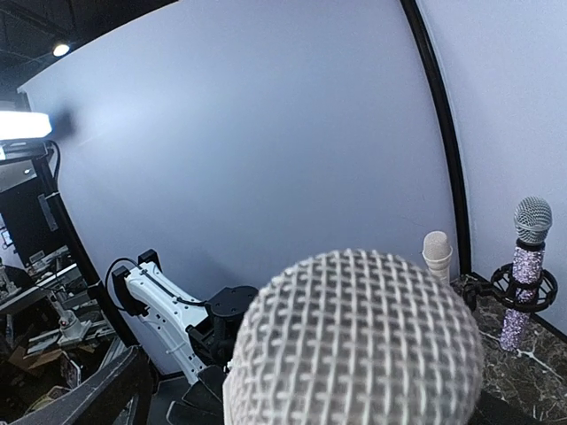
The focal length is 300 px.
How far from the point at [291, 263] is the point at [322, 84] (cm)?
It's about 44 centimeters.

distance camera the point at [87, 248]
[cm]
It's 68 centimeters away.

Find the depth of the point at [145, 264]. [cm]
Close to 50 centimeters.

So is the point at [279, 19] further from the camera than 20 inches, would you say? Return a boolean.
true

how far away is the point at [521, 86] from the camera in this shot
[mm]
I'd say 419 millimeters.

